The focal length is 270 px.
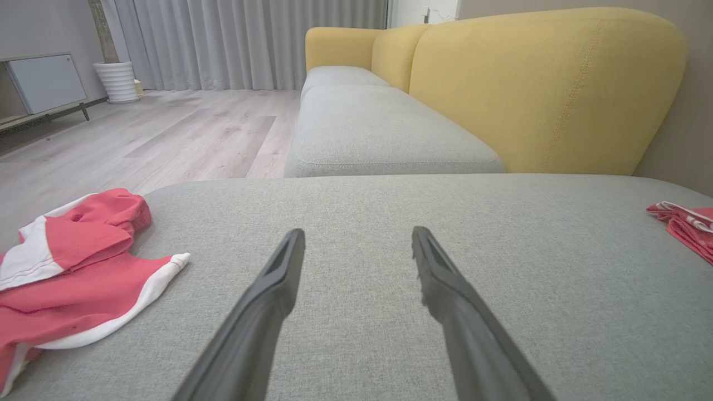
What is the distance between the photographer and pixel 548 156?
640 millimetres

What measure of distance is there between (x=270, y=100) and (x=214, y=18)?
1257 millimetres

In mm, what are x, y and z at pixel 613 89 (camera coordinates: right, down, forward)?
(539, -259, 544)

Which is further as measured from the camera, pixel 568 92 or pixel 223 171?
pixel 223 171

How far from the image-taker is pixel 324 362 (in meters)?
0.20

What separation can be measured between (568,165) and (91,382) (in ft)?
2.83

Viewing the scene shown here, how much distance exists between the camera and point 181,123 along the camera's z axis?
205.8 cm

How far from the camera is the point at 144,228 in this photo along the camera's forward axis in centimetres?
33.4

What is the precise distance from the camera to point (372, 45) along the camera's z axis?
2515mm

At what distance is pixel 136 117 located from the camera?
2166 millimetres

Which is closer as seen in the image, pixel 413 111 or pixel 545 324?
pixel 545 324

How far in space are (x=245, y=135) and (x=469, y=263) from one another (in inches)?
74.62

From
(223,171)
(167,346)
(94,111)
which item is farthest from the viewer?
(94,111)

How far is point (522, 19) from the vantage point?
0.73 meters

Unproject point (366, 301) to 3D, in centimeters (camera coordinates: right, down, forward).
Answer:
(0.9, 7.9, 23.9)

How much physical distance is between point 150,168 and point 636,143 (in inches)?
73.10

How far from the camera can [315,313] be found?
0.23 m

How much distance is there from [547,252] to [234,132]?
79.02 inches

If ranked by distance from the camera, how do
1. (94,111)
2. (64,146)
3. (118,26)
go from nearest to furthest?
(64,146), (94,111), (118,26)

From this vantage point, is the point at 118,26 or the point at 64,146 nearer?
the point at 64,146

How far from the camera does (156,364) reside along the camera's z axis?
192mm

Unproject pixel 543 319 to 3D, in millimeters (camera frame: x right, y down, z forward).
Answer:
(161, 92, 228)

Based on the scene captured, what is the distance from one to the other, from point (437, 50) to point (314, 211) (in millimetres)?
1163
